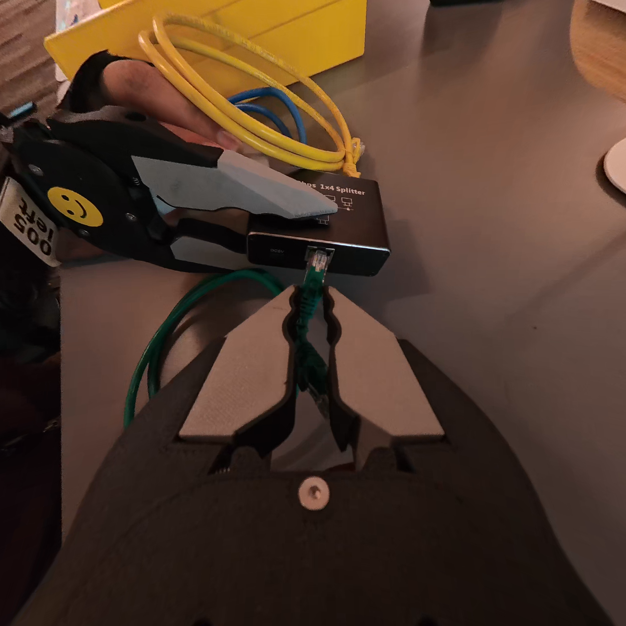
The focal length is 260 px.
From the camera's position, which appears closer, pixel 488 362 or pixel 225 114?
pixel 225 114

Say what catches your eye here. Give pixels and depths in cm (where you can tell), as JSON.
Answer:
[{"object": "yellow ethernet cord", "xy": [257, 102]}, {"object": "black switch", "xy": [352, 216], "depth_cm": 15.7}, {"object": "green ethernet cord", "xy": [306, 305]}, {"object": "yellow box", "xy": [305, 40], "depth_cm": 25.3}]

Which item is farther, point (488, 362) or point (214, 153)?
point (488, 362)

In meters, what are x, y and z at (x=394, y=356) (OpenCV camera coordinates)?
(0.027, 0.015, 0.088)

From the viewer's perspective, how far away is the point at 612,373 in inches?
5.89

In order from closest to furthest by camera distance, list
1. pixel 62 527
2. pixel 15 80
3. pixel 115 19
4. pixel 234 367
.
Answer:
pixel 234 367 < pixel 62 527 < pixel 115 19 < pixel 15 80

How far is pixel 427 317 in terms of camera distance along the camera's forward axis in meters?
0.181

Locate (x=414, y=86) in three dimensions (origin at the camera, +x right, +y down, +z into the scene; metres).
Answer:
(0.098, -0.218, 0.253)

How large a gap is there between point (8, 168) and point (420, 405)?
0.214m

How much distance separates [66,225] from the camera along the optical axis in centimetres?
16.0

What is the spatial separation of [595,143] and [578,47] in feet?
0.336

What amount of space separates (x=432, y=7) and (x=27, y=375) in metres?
0.643

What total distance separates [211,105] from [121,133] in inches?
1.78

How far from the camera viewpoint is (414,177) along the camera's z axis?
0.721 feet

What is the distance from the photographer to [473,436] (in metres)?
0.064

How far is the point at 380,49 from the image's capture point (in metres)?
0.280

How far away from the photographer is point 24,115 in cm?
202.8

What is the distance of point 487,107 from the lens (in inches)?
8.94
